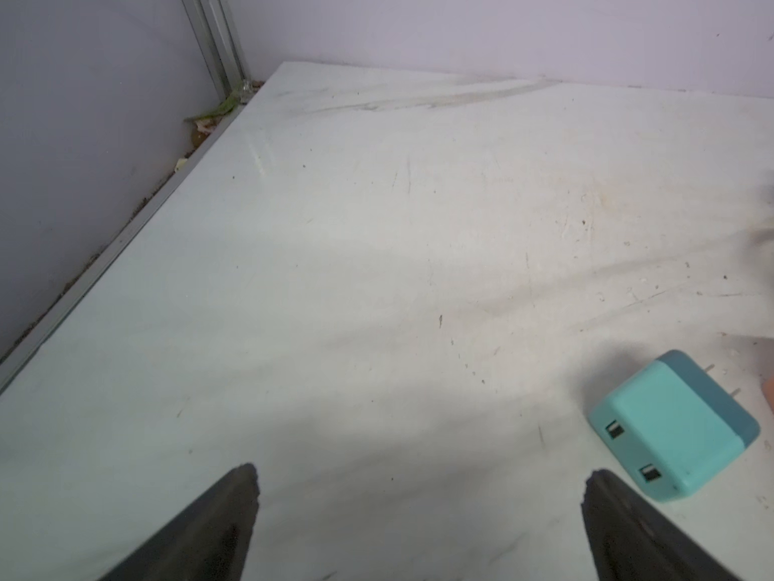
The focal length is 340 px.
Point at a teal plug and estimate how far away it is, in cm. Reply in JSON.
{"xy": [672, 425], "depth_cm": 13.1}
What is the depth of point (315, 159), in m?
0.28
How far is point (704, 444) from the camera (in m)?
0.13
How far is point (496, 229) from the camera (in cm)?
23.1
